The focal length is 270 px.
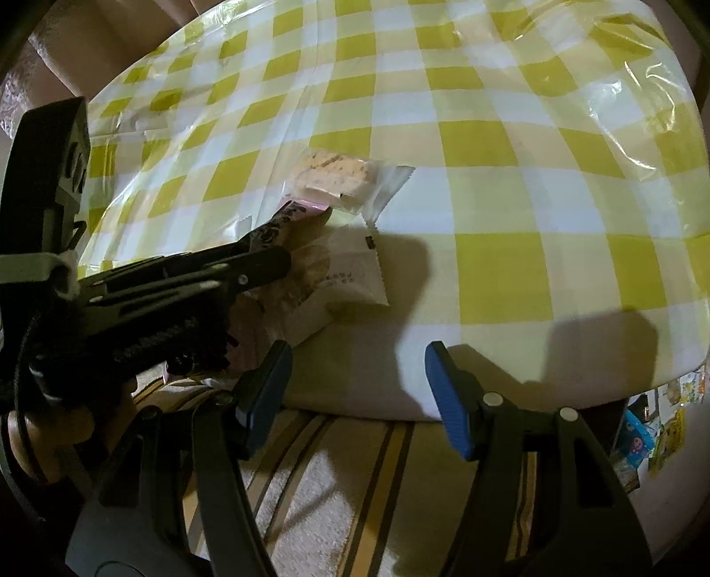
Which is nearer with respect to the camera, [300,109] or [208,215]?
[208,215]

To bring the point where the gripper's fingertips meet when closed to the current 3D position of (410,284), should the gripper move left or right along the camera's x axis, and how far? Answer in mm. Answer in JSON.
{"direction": "right", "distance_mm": 28}

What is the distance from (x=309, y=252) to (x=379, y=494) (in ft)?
0.425

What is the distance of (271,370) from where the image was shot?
92mm

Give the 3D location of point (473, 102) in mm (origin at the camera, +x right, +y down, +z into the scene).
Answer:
(104, -158, 194)

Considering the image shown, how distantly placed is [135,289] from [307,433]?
109 millimetres

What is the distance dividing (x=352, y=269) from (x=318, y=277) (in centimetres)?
1.8

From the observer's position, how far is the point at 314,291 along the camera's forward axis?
143 mm

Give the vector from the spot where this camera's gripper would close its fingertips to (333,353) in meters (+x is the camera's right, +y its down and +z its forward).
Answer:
(-0.015, 0.005, 0.019)

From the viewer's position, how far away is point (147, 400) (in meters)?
0.144

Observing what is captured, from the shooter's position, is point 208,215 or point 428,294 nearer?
point 428,294

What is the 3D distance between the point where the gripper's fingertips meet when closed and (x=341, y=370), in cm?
2.2

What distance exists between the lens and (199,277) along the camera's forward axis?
9.5cm

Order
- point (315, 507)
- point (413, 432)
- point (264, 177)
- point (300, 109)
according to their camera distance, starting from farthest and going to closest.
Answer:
point (300, 109), point (264, 177), point (413, 432), point (315, 507)

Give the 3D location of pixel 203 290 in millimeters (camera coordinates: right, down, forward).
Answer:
(-50, 4, 79)

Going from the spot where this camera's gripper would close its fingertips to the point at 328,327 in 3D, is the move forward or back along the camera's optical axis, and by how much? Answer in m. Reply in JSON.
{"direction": "forward", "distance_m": 0.025}

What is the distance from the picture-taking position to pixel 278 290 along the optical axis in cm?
15.5

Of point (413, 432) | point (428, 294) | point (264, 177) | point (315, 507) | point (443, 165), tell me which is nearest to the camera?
point (315, 507)

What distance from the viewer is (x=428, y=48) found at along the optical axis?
0.243 metres

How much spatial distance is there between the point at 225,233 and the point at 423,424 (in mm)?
199

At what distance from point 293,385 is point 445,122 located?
0.732 feet

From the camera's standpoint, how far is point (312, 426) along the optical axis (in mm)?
133

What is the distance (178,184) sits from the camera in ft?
0.869

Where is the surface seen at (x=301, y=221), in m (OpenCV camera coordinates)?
(-0.038, -0.038, 0.180)

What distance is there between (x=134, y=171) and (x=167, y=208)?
0.656 feet

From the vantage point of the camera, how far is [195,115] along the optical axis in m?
0.330

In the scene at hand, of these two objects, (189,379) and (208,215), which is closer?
(189,379)
